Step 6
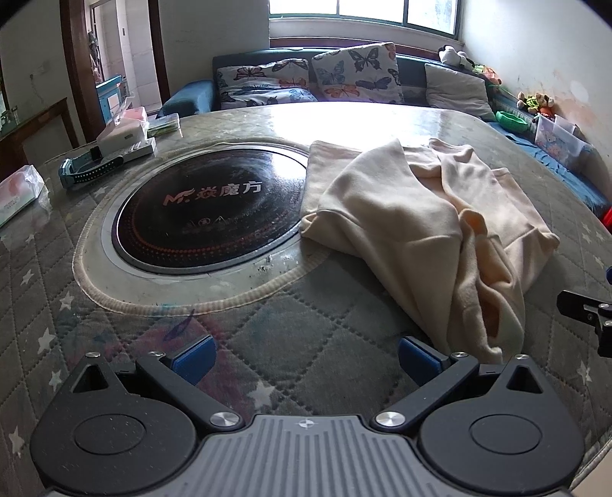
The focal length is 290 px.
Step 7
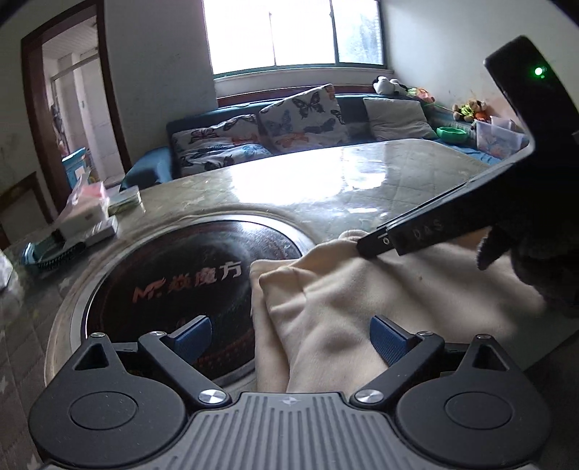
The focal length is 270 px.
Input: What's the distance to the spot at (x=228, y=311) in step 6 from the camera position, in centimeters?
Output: 18.9
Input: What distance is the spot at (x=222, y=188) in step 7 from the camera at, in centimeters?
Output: 42.5
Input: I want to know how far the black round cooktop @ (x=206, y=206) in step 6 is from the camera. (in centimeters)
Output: 27.8
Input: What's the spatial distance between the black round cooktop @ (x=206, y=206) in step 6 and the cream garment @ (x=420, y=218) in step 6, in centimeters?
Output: 20.8
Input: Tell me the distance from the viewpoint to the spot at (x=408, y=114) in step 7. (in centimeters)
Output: 194.1
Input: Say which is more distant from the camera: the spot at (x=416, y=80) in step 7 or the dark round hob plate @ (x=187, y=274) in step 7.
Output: spot at (x=416, y=80) in step 7
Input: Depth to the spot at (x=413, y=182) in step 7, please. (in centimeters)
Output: 38.0
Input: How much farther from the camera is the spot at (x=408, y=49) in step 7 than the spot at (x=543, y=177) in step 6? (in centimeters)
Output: 173.9
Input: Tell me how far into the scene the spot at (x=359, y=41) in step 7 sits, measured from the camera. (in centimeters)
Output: 234.5
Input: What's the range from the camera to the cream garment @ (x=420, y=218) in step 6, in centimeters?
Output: 18.2
